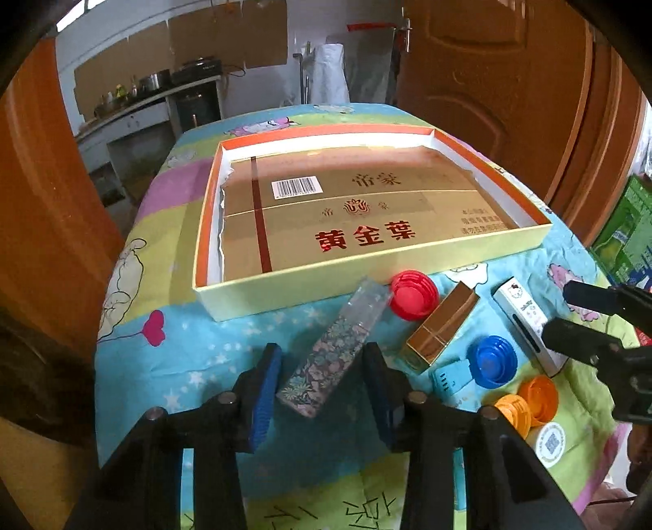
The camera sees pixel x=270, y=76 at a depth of 1385 millimeters.
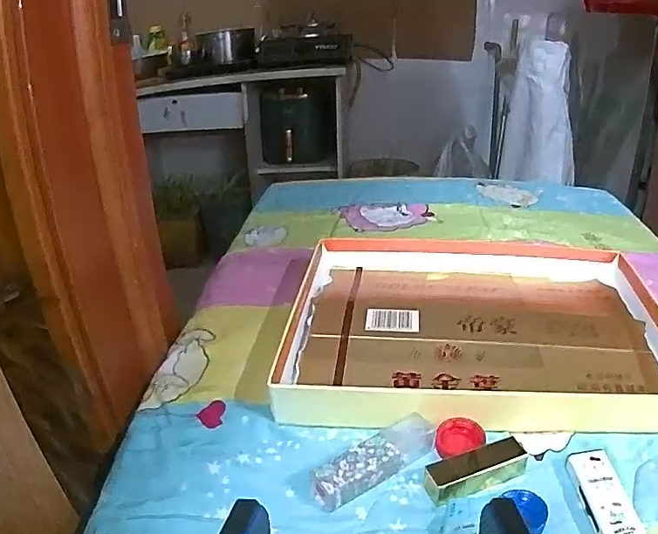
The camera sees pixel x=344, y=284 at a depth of 499 millimeters.
